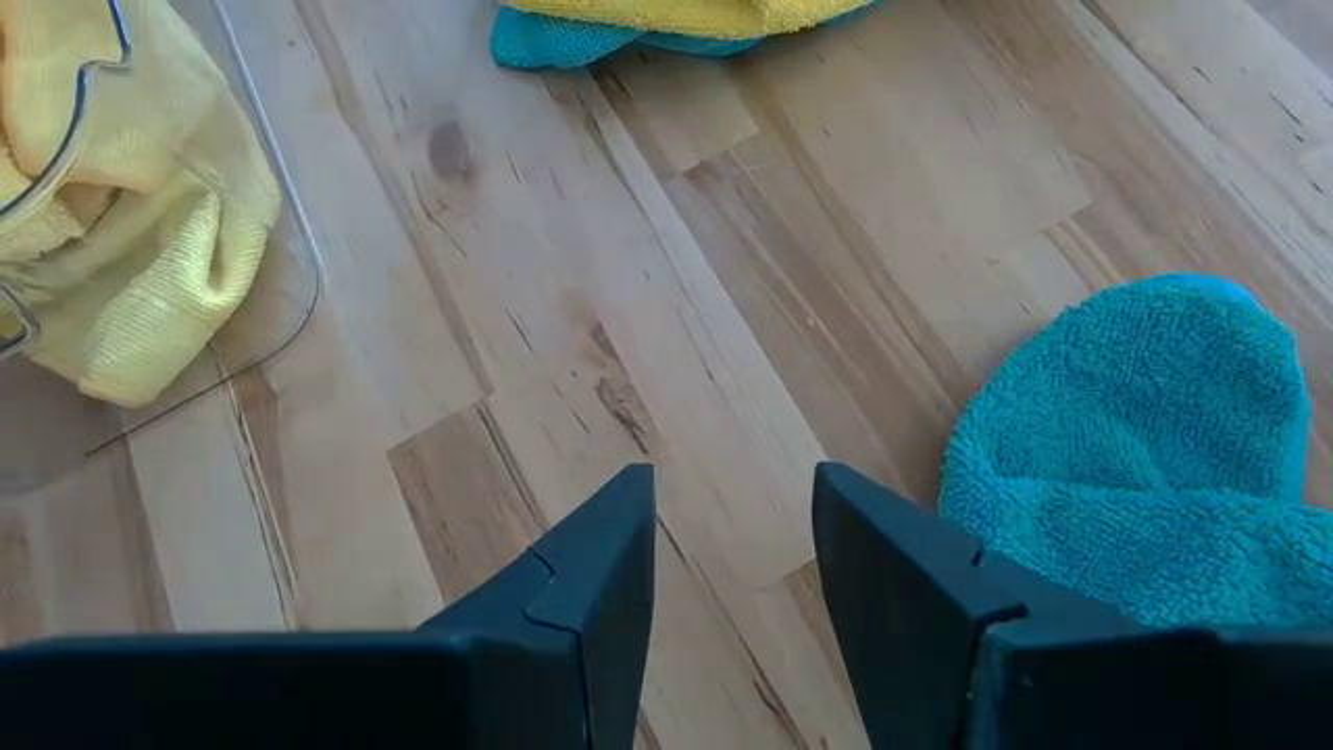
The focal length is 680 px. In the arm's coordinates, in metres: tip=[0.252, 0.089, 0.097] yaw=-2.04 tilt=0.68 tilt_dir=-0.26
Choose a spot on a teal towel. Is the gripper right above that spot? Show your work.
Teal towel: at (1127, 457)
Where the gripper would land: (769, 540)
Gap right in the image: about 0.109 m
Gap up in the image: about 0.024 m
Image right, in the arm's axes = (cos(yaw), sin(yaw)) = (cos(-2.04), sin(-2.04)) = (-0.452, -0.892)
Image up, in the arm's axes = (-sin(yaw), cos(yaw)) = (0.892, -0.452)
Move = gap right * image right + gap up * image up = 0.109 * (-0.452, -0.892) + 0.024 * (0.892, -0.452) = (-0.028, -0.108) m
Target = tip + move = (0.252, 0.089) + (-0.028, -0.108) = (0.224, -0.019) m
Length of the move = sqrt((-0.028)^2 + (-0.108)^2) = 0.112 m
Lined up (within 0.02 m)? 0.112 >= 0.02, so no
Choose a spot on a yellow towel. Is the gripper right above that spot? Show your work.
Yellow towel: at (136, 236)
Where the gripper would land: (769, 540)
Gap right in the image: about -0.227 m
Gap up in the image: about 0.108 m
Image right, in the arm's axes = (cos(yaw), sin(yaw)) = (cos(-2.04), sin(-2.04)) = (-0.452, -0.892)
Image up, in the arm's axes = (-sin(yaw), cos(yaw)) = (0.892, -0.452)
Move = gap right * image right + gap up * image up = -0.227 * (-0.452, -0.892) + 0.108 * (0.892, -0.452) = (0.199, 0.154) m
Target = tip + move = (0.252, 0.089) + (0.199, 0.154) = (0.451, 0.243) m
Length of the move = sqrt(0.199^2 + 0.154^2) = 0.252 m
Lined up (within 0.02 m)? 0.252 >= 0.02, so no
